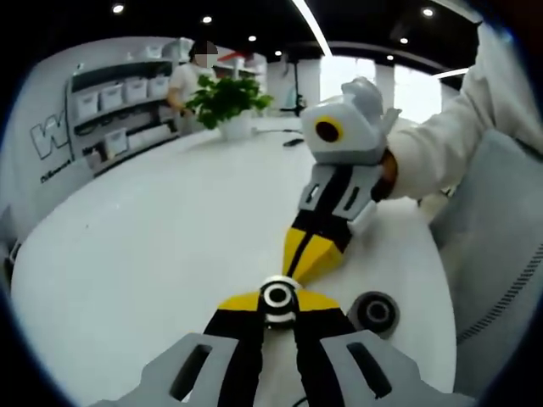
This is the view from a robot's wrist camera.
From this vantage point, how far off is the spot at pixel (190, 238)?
205 millimeters

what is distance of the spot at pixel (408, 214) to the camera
226 millimeters

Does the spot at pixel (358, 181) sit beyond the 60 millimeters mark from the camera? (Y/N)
Y

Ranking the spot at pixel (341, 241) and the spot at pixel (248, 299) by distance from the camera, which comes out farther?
The spot at pixel (341, 241)

